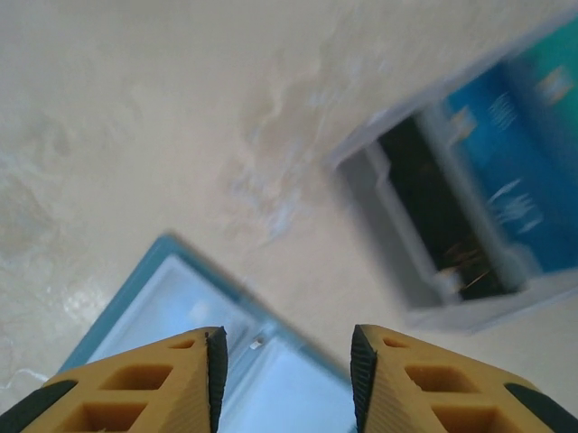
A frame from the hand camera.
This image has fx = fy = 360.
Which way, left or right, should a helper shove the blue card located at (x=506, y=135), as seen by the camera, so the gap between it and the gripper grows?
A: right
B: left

A

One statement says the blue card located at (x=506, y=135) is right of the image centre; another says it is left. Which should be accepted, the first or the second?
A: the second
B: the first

B

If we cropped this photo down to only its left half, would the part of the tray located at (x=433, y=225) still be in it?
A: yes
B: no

B

